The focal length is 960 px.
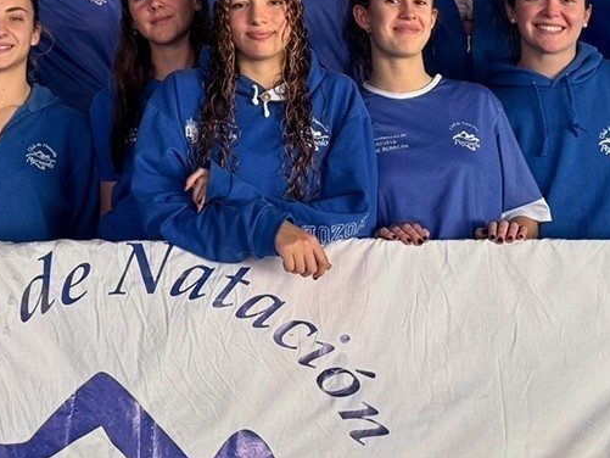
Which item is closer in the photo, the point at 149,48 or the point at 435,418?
the point at 435,418

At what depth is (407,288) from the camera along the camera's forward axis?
2341 millimetres

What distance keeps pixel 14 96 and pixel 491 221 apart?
1452 millimetres

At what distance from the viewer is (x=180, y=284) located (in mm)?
2302

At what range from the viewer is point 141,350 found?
224 centimetres

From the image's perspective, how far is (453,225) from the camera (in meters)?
2.61

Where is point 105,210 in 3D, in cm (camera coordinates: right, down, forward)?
(-59, -6, 282)

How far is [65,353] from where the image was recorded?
222 centimetres

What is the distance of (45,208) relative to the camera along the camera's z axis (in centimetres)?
276

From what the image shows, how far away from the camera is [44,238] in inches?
106

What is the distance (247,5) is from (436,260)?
2.91 ft

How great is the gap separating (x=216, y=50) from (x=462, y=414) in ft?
3.87

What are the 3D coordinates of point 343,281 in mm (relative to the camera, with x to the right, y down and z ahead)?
(92, 127, 2333)

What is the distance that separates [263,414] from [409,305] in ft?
1.43

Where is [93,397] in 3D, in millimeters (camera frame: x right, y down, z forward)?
(-484, 384, 2193)

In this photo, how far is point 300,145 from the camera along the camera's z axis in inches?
99.8

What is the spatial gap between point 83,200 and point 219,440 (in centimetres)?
101

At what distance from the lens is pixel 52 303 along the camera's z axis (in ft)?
7.39

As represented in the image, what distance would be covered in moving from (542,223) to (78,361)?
53.2 inches

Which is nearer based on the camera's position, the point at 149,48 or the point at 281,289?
the point at 281,289

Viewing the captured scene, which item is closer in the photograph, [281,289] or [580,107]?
[281,289]
